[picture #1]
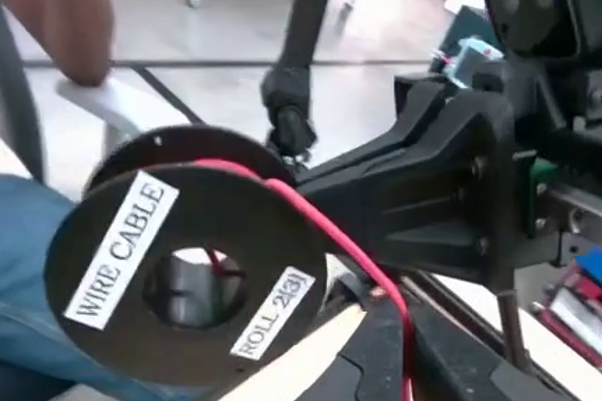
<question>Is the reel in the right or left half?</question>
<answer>Left</answer>
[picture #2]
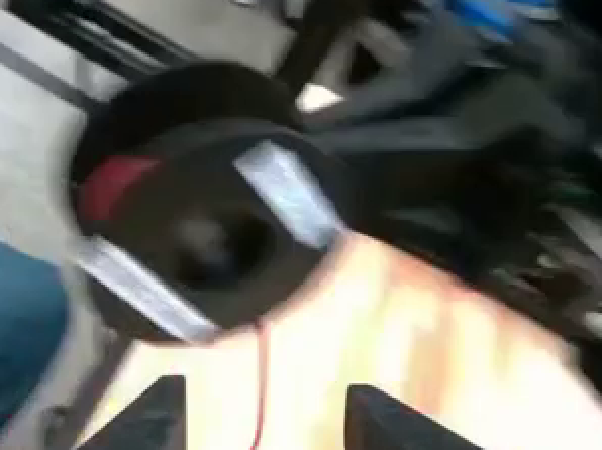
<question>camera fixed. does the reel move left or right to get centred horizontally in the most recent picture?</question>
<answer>Right</answer>
